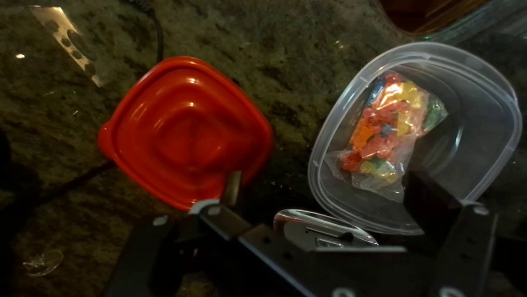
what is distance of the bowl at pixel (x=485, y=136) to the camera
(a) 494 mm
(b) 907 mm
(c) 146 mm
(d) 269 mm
(d) 269 mm
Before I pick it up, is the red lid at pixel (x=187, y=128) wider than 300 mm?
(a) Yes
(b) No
(b) No
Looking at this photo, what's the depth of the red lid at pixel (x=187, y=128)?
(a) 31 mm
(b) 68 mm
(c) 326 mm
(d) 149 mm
(c) 326 mm
